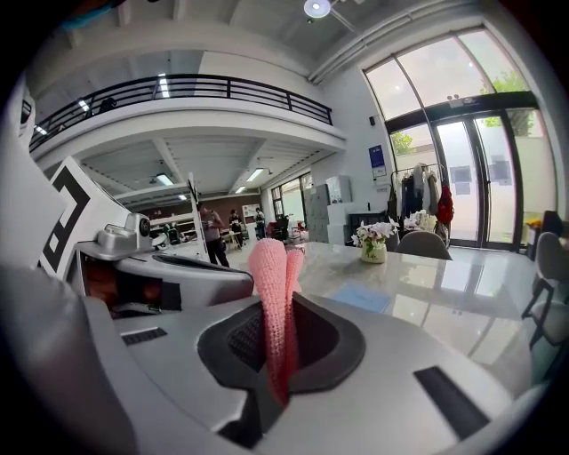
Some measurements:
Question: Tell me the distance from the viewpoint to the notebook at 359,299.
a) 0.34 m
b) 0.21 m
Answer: a

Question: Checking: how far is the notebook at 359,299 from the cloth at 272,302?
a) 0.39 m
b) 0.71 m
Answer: a

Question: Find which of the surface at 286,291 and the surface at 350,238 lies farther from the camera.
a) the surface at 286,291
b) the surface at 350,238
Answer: b

